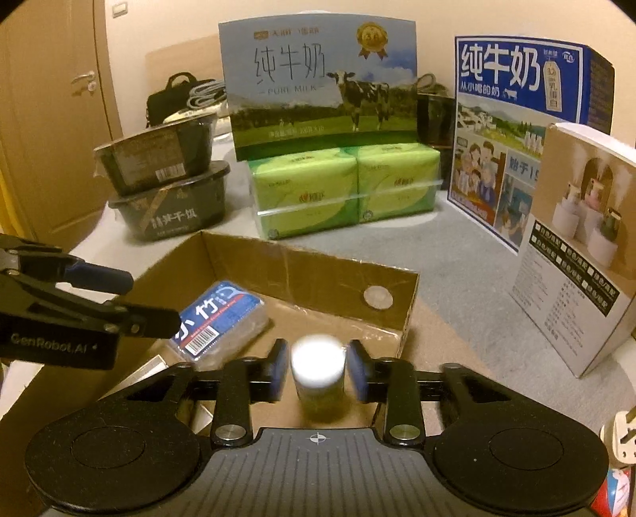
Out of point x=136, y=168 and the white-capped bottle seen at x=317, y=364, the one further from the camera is point x=136, y=168.
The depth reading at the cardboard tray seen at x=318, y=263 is 239mm.
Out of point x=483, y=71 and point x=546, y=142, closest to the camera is point x=546, y=142.
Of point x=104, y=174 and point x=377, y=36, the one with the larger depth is point x=104, y=174.
